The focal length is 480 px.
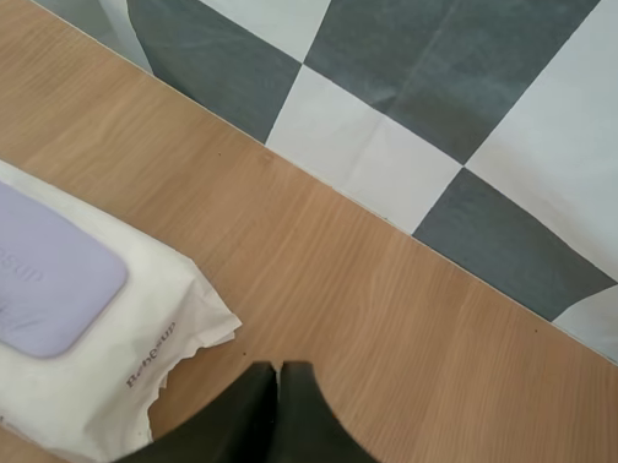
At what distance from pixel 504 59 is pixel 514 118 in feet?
0.138

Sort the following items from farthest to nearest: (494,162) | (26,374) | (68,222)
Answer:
(494,162)
(68,222)
(26,374)

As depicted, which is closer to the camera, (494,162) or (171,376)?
(171,376)

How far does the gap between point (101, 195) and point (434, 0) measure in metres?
0.276

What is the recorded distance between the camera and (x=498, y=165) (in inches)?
14.34

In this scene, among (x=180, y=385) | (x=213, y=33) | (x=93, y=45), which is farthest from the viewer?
(x=93, y=45)

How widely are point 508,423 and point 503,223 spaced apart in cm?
16.1

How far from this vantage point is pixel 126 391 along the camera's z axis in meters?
0.244

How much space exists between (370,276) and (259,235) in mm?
97

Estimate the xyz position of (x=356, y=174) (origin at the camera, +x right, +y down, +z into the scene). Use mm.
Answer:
(42, -50, 420)

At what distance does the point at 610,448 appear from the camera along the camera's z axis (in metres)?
0.374

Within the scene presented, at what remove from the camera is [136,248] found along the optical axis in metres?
0.267

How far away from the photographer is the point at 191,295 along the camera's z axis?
276mm

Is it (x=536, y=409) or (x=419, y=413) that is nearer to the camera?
(x=419, y=413)

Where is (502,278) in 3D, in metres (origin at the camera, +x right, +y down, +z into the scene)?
(0.175, 0.043, 0.421)

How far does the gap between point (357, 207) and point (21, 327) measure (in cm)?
27.5

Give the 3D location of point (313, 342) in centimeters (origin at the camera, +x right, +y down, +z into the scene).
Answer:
(0.3, 8.2, 34.8)

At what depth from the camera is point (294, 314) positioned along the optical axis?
1.166 feet

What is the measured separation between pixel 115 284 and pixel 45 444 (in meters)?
0.080

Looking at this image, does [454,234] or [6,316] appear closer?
[6,316]

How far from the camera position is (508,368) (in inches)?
15.19

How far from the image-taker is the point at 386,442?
324mm

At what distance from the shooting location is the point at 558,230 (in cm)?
36.7
